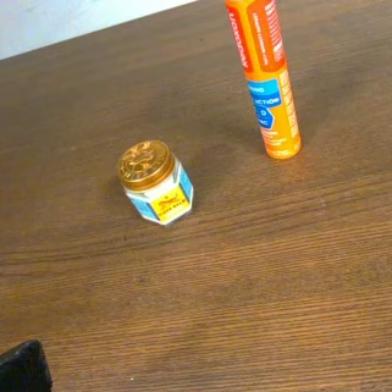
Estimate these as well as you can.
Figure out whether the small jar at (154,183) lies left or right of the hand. Left.
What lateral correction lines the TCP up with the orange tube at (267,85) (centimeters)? 1.5 centimeters to the right.
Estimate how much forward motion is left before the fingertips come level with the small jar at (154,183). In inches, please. 6.9 inches.
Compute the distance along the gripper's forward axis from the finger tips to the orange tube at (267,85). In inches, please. 7.8 inches.
